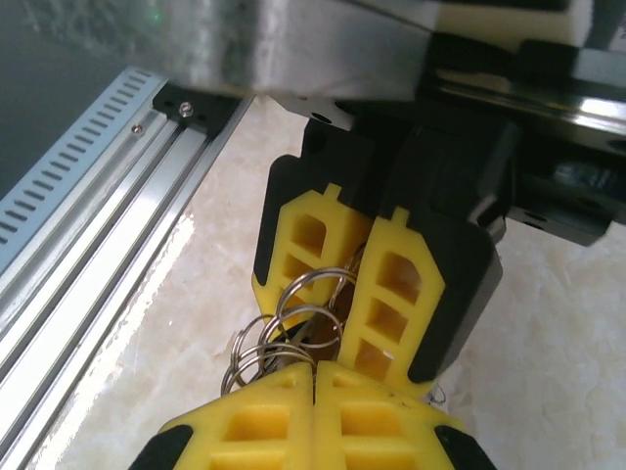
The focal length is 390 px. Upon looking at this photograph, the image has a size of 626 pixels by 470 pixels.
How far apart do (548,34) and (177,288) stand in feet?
0.95

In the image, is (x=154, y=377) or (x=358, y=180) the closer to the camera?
(x=358, y=180)

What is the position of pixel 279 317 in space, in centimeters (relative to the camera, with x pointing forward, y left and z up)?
(9.9, 0.9, -2.0)

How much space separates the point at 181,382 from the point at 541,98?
0.28 meters

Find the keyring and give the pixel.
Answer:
(285, 328)

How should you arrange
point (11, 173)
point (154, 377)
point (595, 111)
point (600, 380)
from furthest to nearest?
point (600, 380) → point (11, 173) → point (154, 377) → point (595, 111)

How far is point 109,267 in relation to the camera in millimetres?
302

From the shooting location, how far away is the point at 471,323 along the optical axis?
9.0cm

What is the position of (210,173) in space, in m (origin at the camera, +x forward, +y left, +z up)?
(0.356, 0.095, 0.060)

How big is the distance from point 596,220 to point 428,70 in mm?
60

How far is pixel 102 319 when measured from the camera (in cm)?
28.4

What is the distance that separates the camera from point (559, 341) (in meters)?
0.35

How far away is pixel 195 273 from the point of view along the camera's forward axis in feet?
1.02

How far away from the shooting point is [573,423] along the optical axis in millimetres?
320

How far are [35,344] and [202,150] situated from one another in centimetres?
20.8

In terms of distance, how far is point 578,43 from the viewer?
0.225 ft

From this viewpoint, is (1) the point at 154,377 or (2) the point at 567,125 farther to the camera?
(1) the point at 154,377

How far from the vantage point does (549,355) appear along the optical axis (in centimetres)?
34.3
